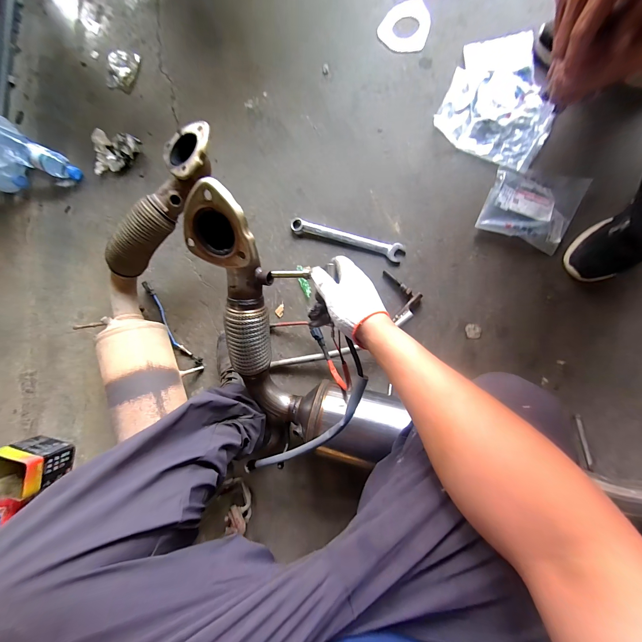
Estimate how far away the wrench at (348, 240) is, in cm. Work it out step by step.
Edges: (290, 222), (403, 256)
True size across the view ≈ 28.3 cm
Size in the image = sqrt((403 - 290)^2 + (256 - 222)^2) = 118 px
Focal length ≈ 280 px
Distance from the camera = focal length * true size / size in the image = 280 * 28.3 / 118 = 67.2 cm
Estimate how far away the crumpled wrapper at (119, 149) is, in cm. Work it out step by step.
Edges: (92, 145), (142, 145)
True size across the view ≈ 13.6 cm
Size in the image = 142 - 92 = 50 px
Distance from the camera = focal length * true size / size in the image = 280 * 13.6 / 50 = 76.2 cm
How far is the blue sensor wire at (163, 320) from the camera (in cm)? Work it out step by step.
Edges: (141, 282), (201, 367)
True size across the view ≈ 27.4 cm
Size in the image = sqrt((201 - 141)^2 + (367 - 282)^2) = 104 px
Distance from the camera = focal length * true size / size in the image = 280 * 27.4 / 104 = 73.8 cm
